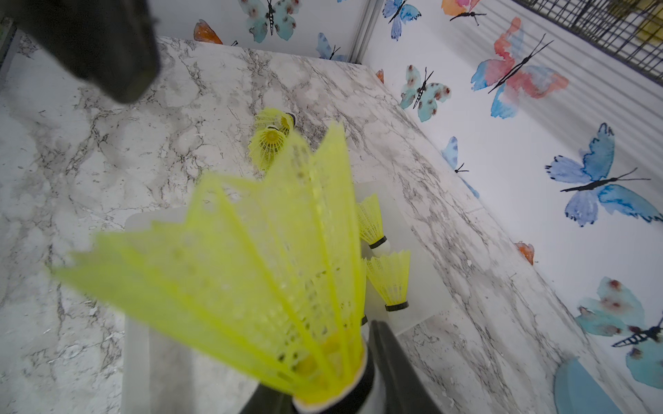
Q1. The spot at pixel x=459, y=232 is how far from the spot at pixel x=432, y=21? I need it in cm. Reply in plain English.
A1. Roughly 43.7 cm.

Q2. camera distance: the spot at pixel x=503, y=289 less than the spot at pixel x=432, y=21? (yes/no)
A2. yes

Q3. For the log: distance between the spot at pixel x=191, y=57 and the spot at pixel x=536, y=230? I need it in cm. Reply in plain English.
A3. That's roughly 70.1 cm.

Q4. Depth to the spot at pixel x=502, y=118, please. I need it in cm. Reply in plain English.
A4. 43.2 cm.

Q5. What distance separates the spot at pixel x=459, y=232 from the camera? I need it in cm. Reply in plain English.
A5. The camera is 40.8 cm from the spot at pixel x=459, y=232.

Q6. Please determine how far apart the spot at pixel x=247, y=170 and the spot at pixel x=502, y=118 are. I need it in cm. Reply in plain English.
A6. It's about 46.2 cm.

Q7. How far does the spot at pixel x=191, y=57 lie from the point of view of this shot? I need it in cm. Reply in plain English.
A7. The spot at pixel x=191, y=57 sits about 43.9 cm away.

